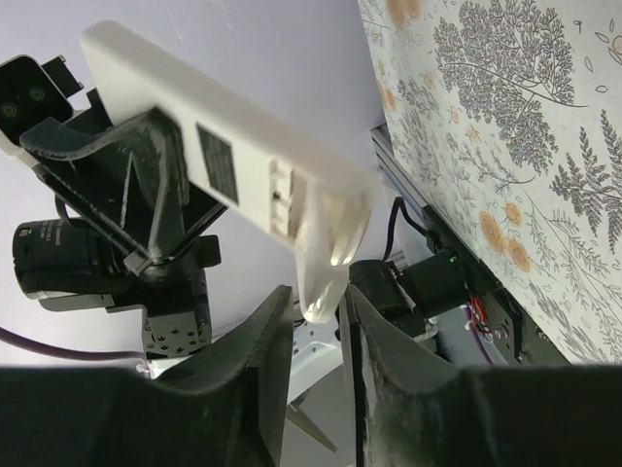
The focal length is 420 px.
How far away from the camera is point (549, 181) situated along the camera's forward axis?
24.6 cm

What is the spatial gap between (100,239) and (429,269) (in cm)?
31.9

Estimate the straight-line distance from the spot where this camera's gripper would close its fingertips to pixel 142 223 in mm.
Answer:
109

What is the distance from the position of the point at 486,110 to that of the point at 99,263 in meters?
0.290

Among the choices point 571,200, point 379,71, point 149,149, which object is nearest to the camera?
point 149,149

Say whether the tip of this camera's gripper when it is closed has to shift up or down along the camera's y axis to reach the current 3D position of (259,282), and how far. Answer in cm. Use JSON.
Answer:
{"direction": "down", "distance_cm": 7.5}

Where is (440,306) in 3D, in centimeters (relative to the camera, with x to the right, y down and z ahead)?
(13.9, 7.8, 44.6)

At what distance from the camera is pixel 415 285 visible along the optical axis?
44.8 cm

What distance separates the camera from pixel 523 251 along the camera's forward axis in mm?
317

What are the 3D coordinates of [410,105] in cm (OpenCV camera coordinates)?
(10.5, -13.4, 43.9)

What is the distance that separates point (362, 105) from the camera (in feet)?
2.143

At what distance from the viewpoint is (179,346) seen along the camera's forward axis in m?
0.363

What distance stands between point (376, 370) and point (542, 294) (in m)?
0.292

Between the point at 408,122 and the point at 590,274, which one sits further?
the point at 408,122

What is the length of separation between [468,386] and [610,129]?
20.3cm

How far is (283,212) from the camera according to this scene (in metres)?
0.156

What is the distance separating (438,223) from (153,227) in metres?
0.371

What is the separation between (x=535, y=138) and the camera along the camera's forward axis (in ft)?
0.796

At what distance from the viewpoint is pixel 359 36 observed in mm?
587

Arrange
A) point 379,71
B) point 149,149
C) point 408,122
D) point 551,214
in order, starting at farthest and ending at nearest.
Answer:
point 379,71 → point 408,122 → point 551,214 → point 149,149

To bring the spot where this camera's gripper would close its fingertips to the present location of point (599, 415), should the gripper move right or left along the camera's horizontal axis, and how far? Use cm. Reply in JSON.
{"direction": "right", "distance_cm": 1.9}

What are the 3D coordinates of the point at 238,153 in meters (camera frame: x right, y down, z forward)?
(-0.025, -0.028, 0.147)

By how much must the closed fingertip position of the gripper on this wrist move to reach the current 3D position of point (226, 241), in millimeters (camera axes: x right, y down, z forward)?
(-149, -5, 594)

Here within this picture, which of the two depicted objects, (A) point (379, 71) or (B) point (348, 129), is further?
(B) point (348, 129)

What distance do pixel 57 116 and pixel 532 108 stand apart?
282mm

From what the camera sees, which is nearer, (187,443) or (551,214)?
(187,443)

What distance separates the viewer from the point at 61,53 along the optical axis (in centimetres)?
53.0
